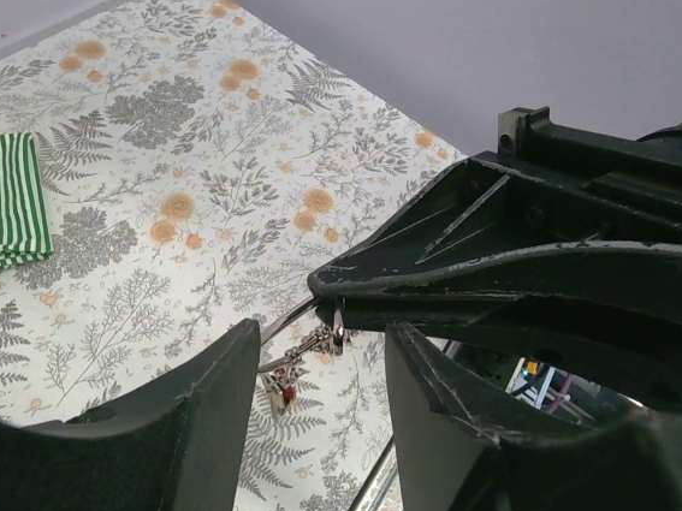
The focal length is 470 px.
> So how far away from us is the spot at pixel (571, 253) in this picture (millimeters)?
Maybe 131 mm.
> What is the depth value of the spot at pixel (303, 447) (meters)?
The camera is 0.471 m from the spot at pixel (303, 447).
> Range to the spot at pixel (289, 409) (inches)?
19.2 in or so.
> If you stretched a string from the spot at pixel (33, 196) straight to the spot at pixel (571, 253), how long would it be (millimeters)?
Somewhere around 562 mm.
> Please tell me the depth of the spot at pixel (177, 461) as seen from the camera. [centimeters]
About 6.9 cm.
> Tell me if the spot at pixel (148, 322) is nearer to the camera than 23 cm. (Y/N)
N.
